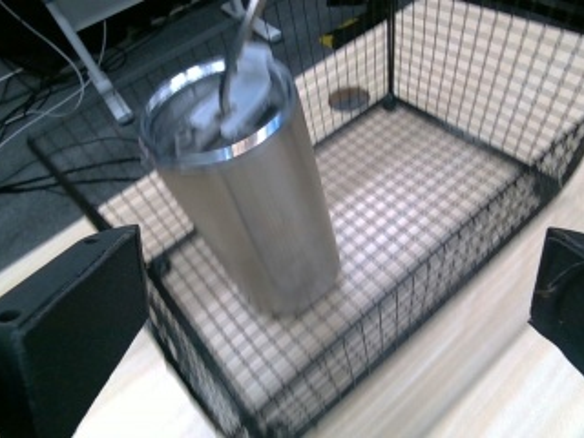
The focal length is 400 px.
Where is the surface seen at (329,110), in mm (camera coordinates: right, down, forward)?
(44, -128, 465)

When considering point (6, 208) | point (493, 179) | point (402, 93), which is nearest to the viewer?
point (493, 179)

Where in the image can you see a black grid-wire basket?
[502,194]

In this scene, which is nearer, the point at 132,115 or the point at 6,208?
the point at 6,208

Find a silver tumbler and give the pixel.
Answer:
(252, 194)

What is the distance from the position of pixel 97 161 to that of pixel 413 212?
4.737ft

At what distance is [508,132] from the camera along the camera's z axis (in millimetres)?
393

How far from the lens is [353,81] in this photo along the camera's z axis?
0.490 m

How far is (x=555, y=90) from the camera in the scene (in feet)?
1.363

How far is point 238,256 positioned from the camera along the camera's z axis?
23.9 centimetres

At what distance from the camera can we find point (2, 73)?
1915 mm

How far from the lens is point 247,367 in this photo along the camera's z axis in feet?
0.977

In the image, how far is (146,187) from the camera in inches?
17.48

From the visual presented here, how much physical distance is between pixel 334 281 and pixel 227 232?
0.119 meters

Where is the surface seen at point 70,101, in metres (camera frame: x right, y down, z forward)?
(-0.989, -0.526, 1.787)

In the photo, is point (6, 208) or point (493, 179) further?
point (6, 208)

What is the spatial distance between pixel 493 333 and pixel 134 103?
5.689ft

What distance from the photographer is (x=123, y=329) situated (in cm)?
7.7

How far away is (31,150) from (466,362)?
32.0cm
